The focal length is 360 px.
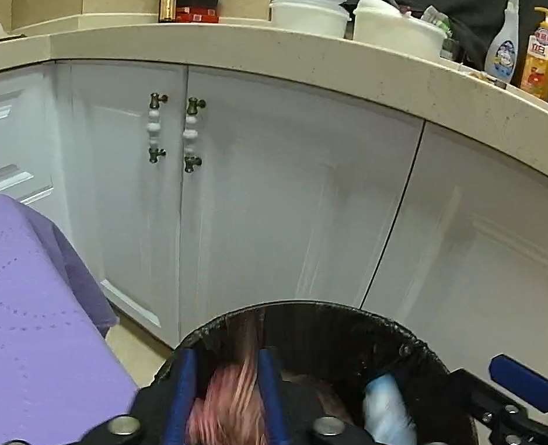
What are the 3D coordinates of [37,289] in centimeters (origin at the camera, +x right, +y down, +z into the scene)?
(-16.3, 4.3, 20.8)

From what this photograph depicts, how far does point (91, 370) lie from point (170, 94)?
470 mm

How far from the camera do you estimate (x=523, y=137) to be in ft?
0.961

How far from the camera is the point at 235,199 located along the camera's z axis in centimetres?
55.4

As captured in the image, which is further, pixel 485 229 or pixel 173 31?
pixel 173 31

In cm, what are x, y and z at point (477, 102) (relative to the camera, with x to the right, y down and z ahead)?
(20.6, -12.5, 30.9)

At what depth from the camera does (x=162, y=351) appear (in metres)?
0.861

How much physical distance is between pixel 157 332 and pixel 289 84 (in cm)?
66.5

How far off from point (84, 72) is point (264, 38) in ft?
1.417

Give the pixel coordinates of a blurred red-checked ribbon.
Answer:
[232, 418]

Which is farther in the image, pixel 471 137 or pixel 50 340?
pixel 471 137

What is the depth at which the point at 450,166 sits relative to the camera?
37.6cm

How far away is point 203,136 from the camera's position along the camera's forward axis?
1.767 feet

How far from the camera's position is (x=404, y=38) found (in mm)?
530

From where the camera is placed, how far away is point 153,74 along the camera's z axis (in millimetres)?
532

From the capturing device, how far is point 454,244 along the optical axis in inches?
15.87

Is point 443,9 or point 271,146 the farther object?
point 443,9

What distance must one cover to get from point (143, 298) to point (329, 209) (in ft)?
1.774
